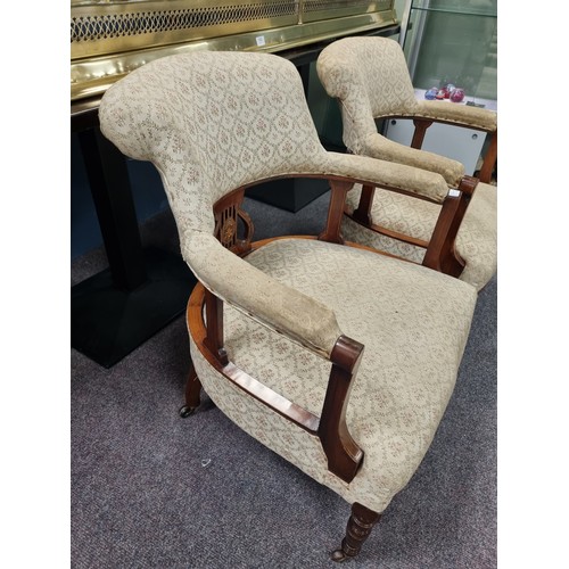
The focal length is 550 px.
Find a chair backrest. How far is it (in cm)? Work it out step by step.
Location: (213, 126)
Edges: (101, 124), (313, 126)
Size in pixels = √((313 - 101)² + (126 - 124)²) = 212 px
True size ≈ 41.2 cm
Depth = focal length × true size / size in pixels = 550 × 41.2 / 212 = 106.9 cm
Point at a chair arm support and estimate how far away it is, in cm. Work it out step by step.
Location: (298, 329)
Edges: (196, 231), (362, 459)
Size in pixels = √((362 - 196)² + (459 - 231)²) = 282 px
True size ≈ 44.2 cm
Depth = focal length × true size / size in pixels = 550 × 44.2 / 282 = 86.2 cm
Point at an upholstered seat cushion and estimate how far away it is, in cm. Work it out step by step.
Location: (384, 379)
Edges: (272, 447), (436, 272)
Size in pixels = √((436 - 272)² + (447 - 272)²) = 240 px
True size ≈ 45.7 cm
Depth = focal length × true size / size in pixels = 550 × 45.7 / 240 = 104.7 cm
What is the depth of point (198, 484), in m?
1.265
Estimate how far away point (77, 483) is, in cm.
125.2
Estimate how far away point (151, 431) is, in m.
1.366
